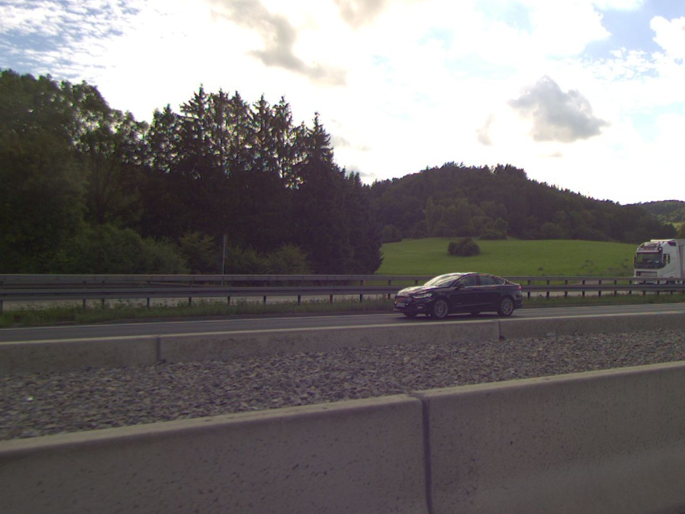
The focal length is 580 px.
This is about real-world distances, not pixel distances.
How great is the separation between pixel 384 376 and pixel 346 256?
6119 centimetres

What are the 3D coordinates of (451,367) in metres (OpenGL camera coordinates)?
(0.84, -0.81, -4.39)

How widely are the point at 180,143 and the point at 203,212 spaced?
24.6 ft

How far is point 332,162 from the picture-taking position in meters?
77.2

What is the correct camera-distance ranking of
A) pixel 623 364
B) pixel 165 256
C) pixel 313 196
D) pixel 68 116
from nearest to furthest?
pixel 623 364 → pixel 165 256 → pixel 68 116 → pixel 313 196

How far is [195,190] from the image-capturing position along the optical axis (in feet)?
208

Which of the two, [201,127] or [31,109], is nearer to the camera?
[31,109]

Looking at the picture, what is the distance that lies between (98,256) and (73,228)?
2.29 metres

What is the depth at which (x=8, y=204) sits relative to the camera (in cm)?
3265

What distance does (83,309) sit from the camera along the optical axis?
18.0 meters

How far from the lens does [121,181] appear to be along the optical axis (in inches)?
2494

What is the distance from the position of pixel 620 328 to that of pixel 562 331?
1176 mm

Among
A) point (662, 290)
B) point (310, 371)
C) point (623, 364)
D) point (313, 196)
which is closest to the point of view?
point (310, 371)

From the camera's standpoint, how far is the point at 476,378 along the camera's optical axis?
4010mm

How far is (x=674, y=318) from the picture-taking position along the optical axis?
25.0 ft

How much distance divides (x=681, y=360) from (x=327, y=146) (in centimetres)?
6221

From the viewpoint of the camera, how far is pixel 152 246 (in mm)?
35923

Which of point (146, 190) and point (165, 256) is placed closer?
point (165, 256)

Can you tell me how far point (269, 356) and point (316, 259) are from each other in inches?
2276

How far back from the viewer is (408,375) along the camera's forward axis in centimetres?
402

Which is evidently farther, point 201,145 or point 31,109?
point 201,145

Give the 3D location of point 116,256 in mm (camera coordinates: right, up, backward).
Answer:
(-12967, 6, -34654)

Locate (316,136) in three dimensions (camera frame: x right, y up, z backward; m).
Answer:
(-2.82, 12.89, -65.42)
